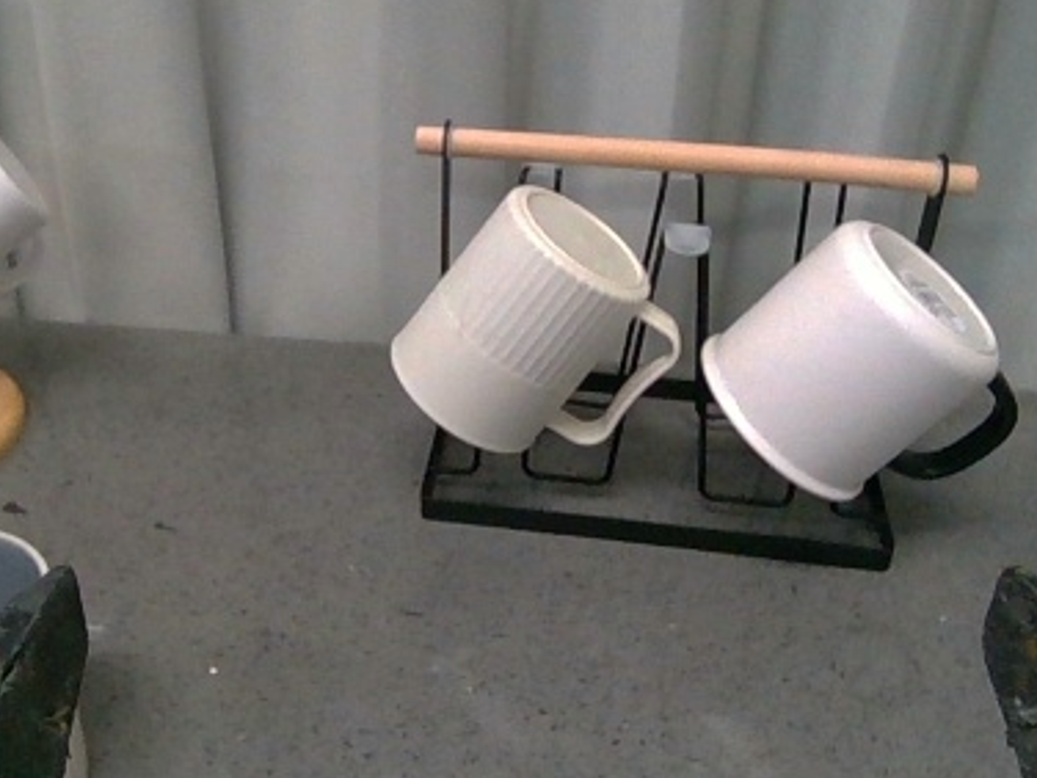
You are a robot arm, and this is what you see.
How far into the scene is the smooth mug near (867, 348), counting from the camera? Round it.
Roughly 43 centimetres from the viewpoint.
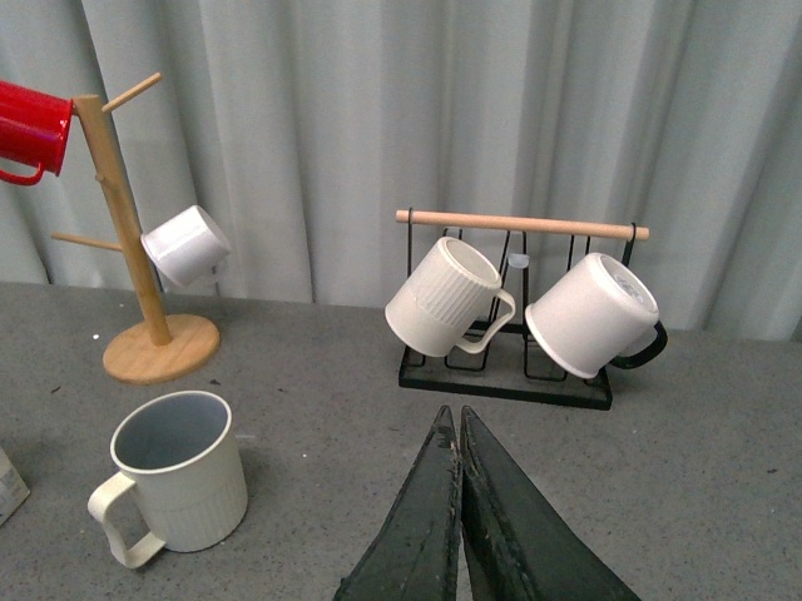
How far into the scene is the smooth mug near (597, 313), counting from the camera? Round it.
Roughly 44 centimetres from the viewpoint.
